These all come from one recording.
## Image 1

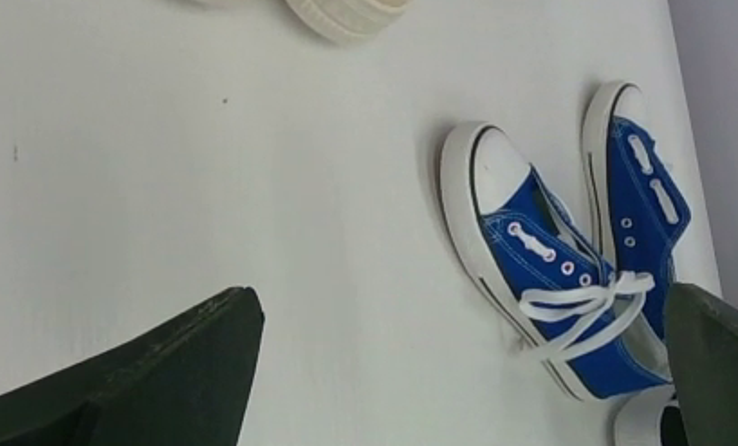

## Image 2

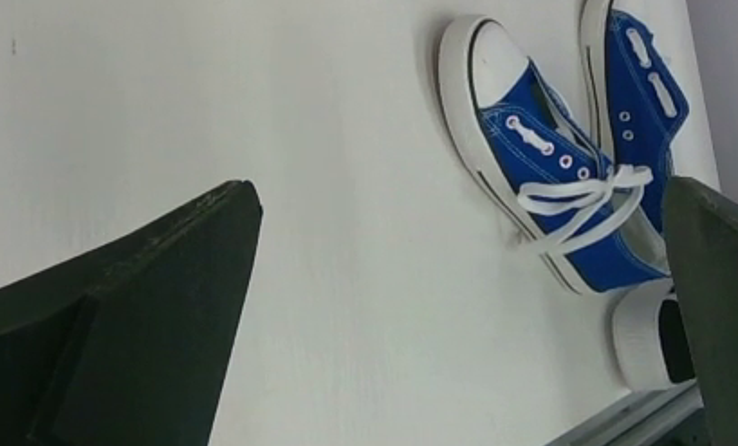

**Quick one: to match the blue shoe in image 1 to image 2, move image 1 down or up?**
up

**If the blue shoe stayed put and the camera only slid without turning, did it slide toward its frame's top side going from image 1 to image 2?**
no

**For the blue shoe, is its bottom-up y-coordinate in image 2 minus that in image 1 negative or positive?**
positive

